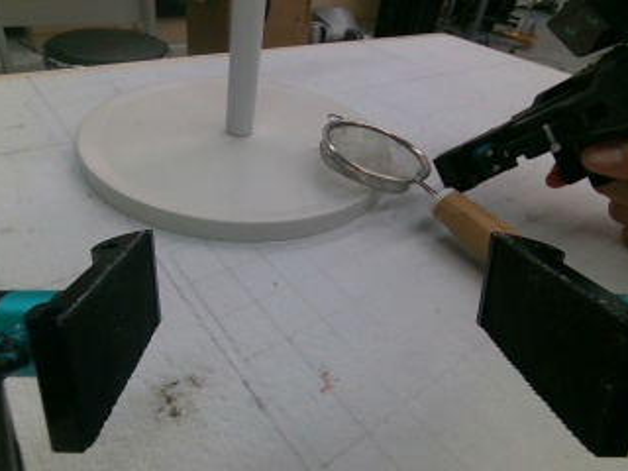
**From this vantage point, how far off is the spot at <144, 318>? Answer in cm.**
That's 8.6 cm.

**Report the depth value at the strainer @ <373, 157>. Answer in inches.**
About 11.3 in.

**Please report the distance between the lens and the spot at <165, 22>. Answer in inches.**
Roughly 92.0 in from the viewpoint.

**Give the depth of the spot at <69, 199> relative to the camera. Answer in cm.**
Roughly 22.5 cm from the viewpoint.

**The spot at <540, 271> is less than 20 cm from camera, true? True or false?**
true

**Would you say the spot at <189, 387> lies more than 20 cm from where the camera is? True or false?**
false

